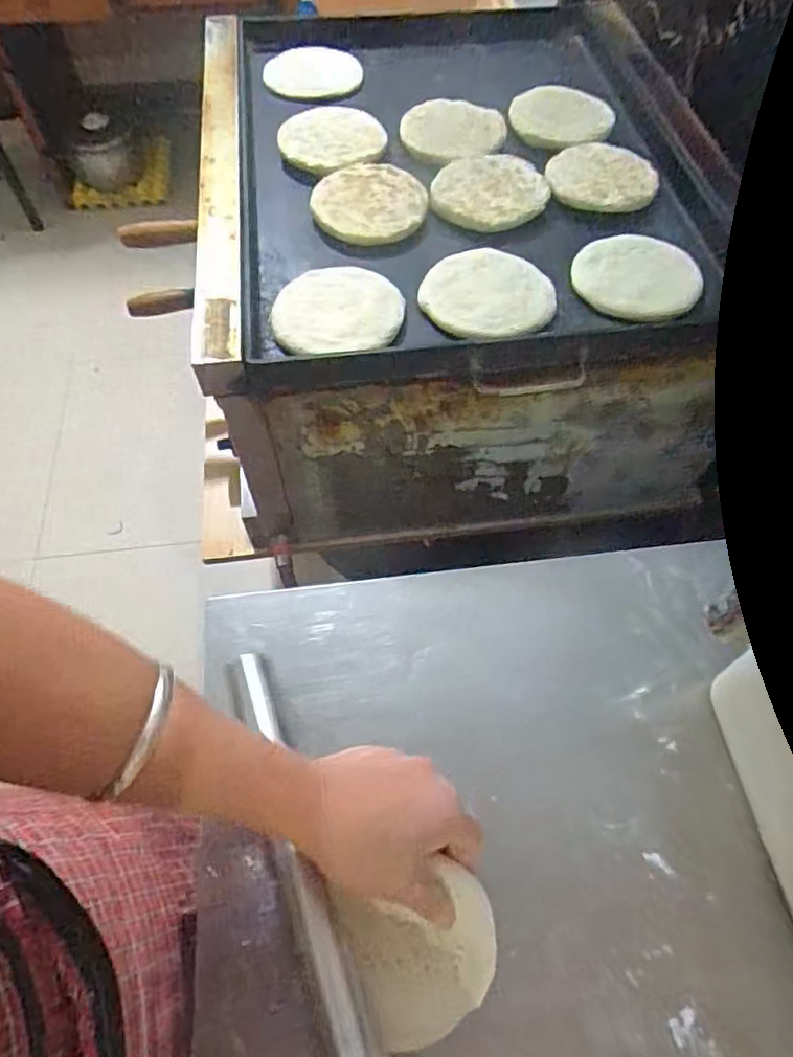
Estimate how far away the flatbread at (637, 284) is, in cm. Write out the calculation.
Edges: (570, 278), (703, 278)
Physical size ≈ 13.7 cm
Size in the image = 703 - 570 = 133 px
Focal length ≈ 620 px
Depth = focal length · physical size / size in the image = 620 · 13.7 / 133 = 63.9 cm
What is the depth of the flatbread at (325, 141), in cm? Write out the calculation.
Edges: (280, 153), (383, 125)
Physical size ≈ 12.5 cm
Size in the image = √((383 - 280)² + (153 - 125)²) = 107 px
Depth = focal length · physical size / size in the image = 620 · 12.5 / 107 = 72.4 cm
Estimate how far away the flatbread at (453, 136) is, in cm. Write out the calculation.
Edges: (400, 141), (503, 116)
Physical size ≈ 12.7 cm
Size in the image = √((503 - 400)² + (141 - 116)²) = 106 px
Depth = focal length · physical size / size in the image = 620 · 12.7 / 106 = 74.3 cm
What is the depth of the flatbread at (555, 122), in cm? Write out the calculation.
Edges: (510, 128), (609, 105)
Physical size ≈ 12.4 cm
Size in the image = √((609 - 510)² + (128 - 105)²) = 102 px
Depth = focal length · physical size / size in the image = 620 · 12.4 / 102 = 75.4 cm
